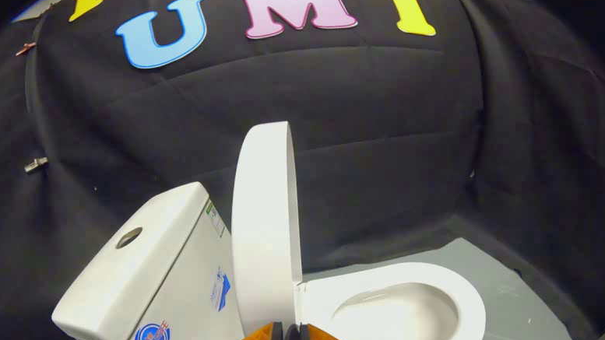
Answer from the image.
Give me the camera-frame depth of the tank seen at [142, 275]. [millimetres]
210mm
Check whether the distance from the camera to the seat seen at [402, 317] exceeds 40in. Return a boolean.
False
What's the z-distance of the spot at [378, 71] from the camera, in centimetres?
75.4cm
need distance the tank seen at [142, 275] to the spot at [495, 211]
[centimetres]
124.6cm
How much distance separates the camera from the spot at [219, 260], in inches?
16.4in
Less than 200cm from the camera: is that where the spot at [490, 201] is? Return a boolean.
True
